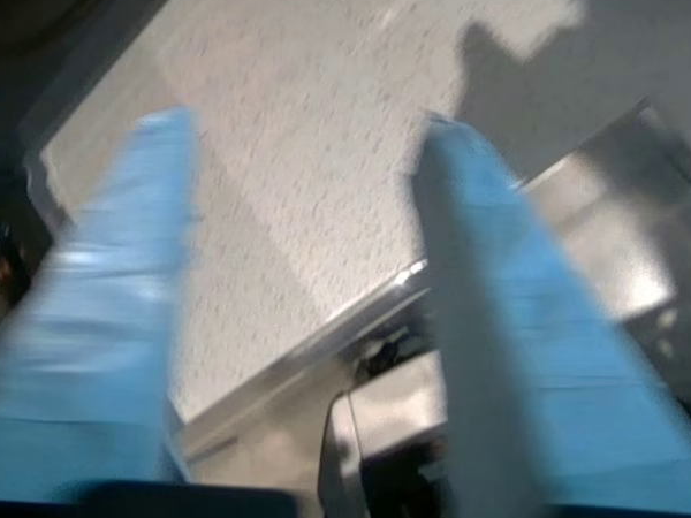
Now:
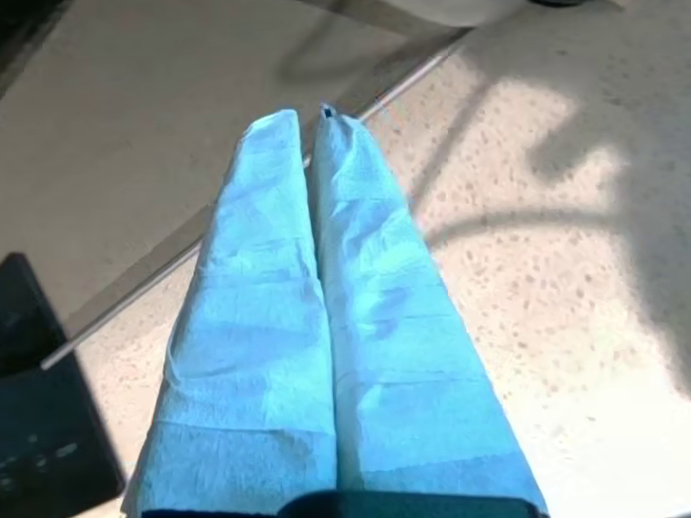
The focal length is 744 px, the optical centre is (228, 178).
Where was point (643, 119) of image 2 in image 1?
out of view
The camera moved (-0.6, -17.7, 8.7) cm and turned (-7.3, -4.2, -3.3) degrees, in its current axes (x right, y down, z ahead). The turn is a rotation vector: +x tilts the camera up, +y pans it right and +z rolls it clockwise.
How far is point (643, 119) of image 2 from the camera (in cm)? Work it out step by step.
In image 1: out of view, so can't triangulate
Estimated depth ≈ 31.0 cm
